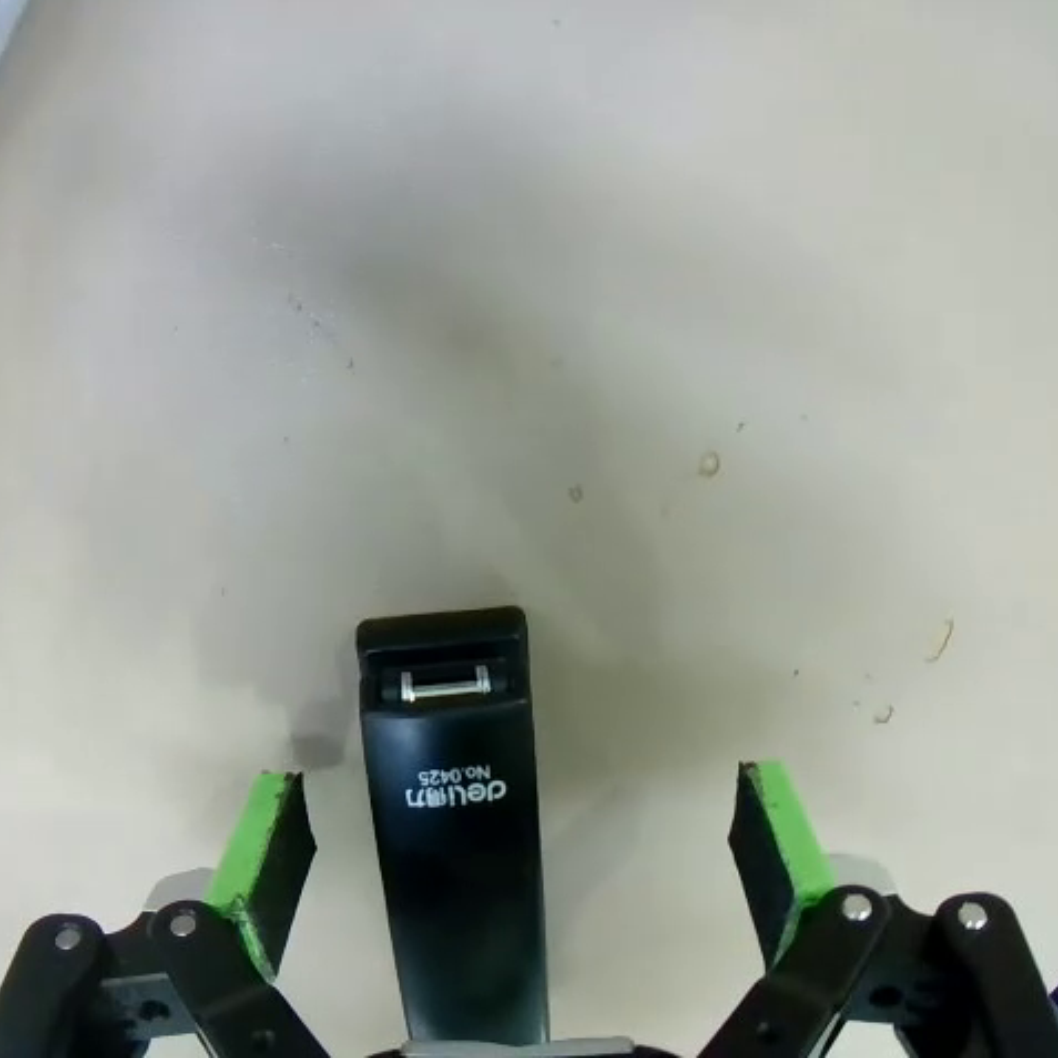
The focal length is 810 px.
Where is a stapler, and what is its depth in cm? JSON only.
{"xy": [451, 837], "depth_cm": 11.6}
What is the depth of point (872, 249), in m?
0.11
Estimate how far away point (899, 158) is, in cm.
10.8
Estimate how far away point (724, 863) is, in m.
0.16
